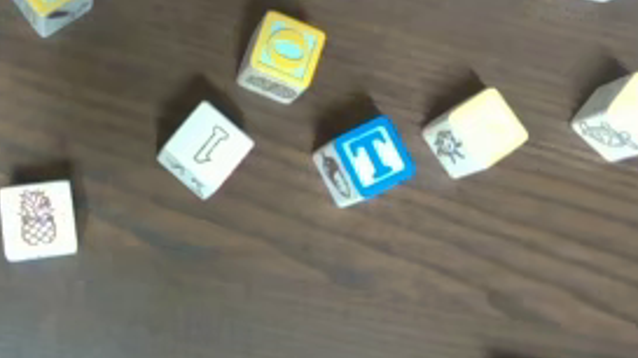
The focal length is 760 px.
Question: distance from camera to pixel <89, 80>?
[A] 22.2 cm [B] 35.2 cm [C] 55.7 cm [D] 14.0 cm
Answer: B

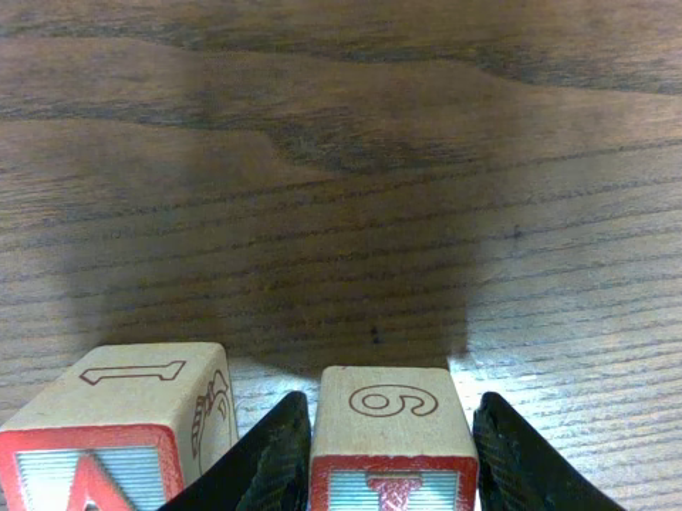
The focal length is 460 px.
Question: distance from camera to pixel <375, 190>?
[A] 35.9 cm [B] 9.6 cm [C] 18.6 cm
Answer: B

